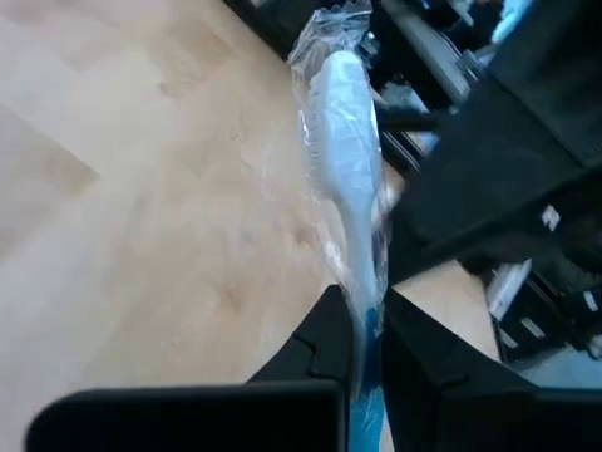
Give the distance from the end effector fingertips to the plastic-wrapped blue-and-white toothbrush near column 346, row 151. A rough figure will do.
4 cm.

